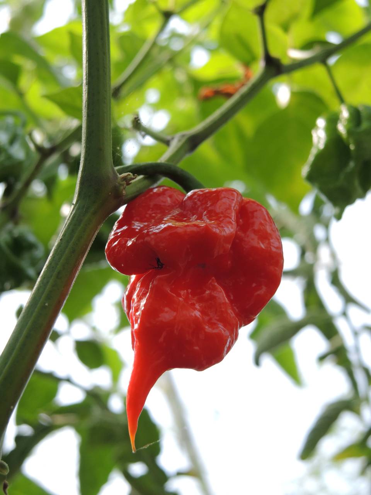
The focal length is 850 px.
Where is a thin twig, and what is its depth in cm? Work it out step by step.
Location: (138, 60)
Edges: (113, 97), (169, 17)
Apparent span = sqrt((169 - 113)**2 + (97 - 17)**2) = 98 px
Physical span ~ 3.9 cm
Distance from the camera = focal length * physical span / apparent span = 850 * 3.9 / 98 = 33.8 cm
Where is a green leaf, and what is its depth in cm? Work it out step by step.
Location: (285, 148)
Edges: (272, 194), (300, 92)
Apparent span = sqrt((300 - 272)**2 + (194 - 92)**2) = 106 px
Physical span ~ 4.3 cm
Distance from the camera = focal length * physical span / apparent span = 850 * 4.3 / 106 = 34.5 cm
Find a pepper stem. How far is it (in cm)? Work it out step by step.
Location: (165, 172)
Edges: (118, 167), (203, 185)
Apparent span = sqrt((203 - 118)**2 + (185 - 167)**2) = 87 px
Physical span ~ 2.4 cm
Distance from the camera = focal length * physical span / apparent span = 850 * 2.4 / 87 = 23.4 cm
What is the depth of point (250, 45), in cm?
33.8
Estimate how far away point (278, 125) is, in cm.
33.9
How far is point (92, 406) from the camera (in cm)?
34.3
